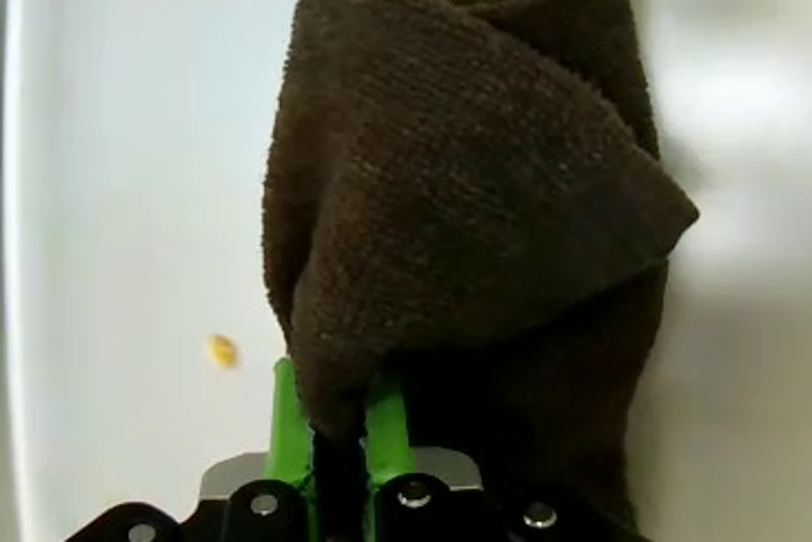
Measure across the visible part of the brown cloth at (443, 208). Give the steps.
True size ≈ 6.8 cm
Edge pixels: (267, 177), (671, 250)
Apparent size = sqrt((671 - 267)^2 + (250 - 177)^2) = 411 px
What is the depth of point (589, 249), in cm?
12.0
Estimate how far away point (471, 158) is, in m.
0.114
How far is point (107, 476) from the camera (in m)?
0.213
